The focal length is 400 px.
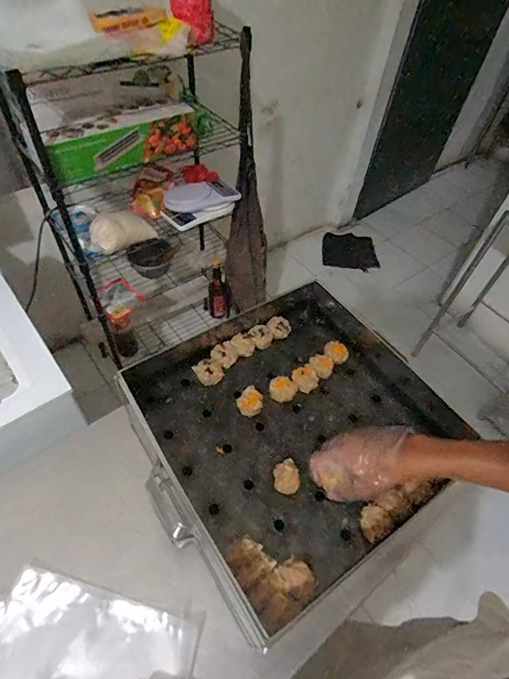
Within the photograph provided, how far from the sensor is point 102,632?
0.547m

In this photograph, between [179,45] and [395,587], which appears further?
[395,587]

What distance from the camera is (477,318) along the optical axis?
1962 mm

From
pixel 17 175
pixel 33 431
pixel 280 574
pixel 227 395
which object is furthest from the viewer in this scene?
pixel 17 175

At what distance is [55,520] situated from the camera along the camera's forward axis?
634mm

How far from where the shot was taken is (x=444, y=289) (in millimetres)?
2021

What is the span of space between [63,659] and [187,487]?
266mm

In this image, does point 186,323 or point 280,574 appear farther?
point 186,323

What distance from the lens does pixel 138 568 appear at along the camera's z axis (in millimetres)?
595

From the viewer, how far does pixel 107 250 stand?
108.8cm

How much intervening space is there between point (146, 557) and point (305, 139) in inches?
72.41

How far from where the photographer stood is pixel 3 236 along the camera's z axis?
1.308 metres

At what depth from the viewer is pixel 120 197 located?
121.5 cm

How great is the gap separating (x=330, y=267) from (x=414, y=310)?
0.523 metres

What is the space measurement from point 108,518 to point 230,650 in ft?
0.851

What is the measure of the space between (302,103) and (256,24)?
350 mm

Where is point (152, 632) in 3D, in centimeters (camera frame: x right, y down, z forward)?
(-14.0, 40.1, 55.0)

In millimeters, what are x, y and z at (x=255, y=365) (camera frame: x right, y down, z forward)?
(3, 47, 715)

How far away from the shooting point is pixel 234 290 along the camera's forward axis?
5.141 feet

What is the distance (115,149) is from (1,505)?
78.0 cm

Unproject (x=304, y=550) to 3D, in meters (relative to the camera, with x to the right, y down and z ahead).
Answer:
(0.068, 0.287, 0.545)

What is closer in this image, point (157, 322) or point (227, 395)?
point (227, 395)

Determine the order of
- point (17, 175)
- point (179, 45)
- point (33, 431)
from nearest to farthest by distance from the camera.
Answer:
point (179, 45) < point (33, 431) < point (17, 175)
